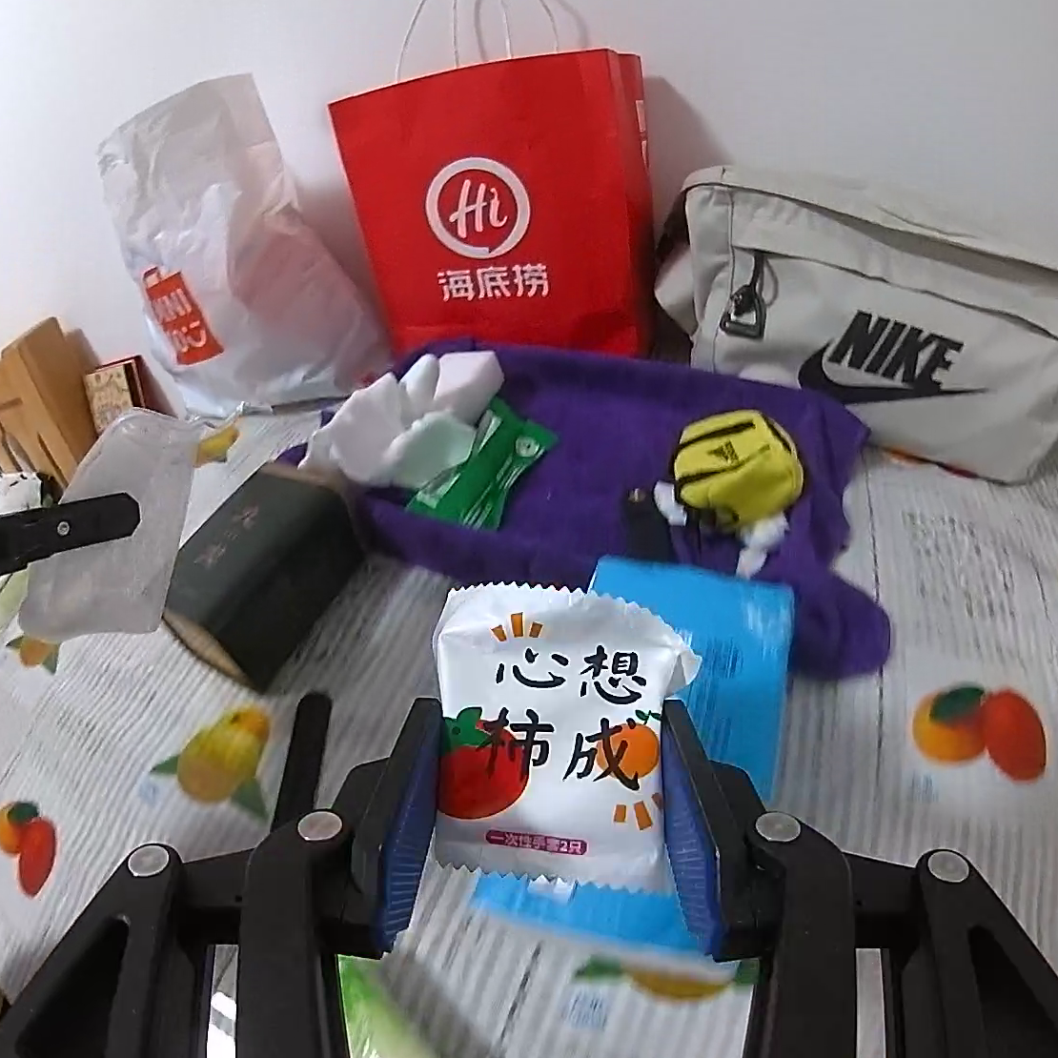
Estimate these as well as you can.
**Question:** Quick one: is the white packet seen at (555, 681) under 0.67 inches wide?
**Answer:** Nope

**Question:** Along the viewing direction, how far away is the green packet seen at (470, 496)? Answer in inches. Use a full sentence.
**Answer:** The green packet seen at (470, 496) sits 14.0 inches from the camera.

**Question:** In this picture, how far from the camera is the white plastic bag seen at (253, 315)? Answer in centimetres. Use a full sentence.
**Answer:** In this image, the depth of the white plastic bag seen at (253, 315) is roughly 41.4 centimetres.

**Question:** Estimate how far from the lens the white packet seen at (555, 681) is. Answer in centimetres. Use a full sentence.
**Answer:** The z-distance from the camera to the white packet seen at (555, 681) is 11.8 centimetres.

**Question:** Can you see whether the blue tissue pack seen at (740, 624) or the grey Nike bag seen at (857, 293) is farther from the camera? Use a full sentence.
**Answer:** Of the pair the blue tissue pack seen at (740, 624) and the grey Nike bag seen at (857, 293), the one farther out is the grey Nike bag.

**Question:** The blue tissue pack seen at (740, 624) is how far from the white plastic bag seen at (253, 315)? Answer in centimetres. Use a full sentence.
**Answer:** The segment joining the white plastic bag seen at (253, 315) and the blue tissue pack seen at (740, 624) has a length of 44.3 centimetres.

